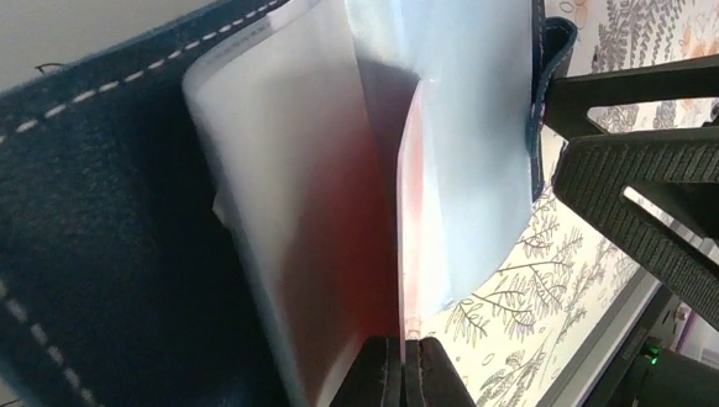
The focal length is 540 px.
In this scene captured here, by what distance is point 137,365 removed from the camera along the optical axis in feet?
0.28

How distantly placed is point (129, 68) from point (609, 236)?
0.11m

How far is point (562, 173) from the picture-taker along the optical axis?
123mm

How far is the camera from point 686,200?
17.2cm

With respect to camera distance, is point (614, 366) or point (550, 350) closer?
point (550, 350)

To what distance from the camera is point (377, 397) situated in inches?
2.76

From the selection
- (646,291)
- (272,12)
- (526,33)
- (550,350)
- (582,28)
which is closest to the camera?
(272,12)

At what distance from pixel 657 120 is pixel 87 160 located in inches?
11.45

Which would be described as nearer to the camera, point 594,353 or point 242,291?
point 242,291

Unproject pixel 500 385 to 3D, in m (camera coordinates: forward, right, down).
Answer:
(0.221, 0.059, 0.075)

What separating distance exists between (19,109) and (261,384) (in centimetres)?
6.7

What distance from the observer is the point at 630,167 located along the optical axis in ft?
0.38

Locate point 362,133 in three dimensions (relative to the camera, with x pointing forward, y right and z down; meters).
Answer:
(0.109, 0.001, -0.014)

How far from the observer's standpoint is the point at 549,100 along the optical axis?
0.562ft

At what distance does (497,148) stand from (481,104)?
1.9 cm

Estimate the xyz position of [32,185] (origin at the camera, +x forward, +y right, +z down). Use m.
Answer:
(0.068, -0.040, -0.002)

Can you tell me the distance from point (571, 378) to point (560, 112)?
182 mm

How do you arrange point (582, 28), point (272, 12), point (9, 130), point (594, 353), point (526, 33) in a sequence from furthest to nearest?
point (594, 353) → point (582, 28) → point (526, 33) → point (272, 12) → point (9, 130)

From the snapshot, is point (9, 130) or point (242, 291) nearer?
point (9, 130)

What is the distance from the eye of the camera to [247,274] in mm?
95

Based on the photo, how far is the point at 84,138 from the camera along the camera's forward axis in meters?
0.07

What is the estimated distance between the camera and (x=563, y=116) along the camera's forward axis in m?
0.17
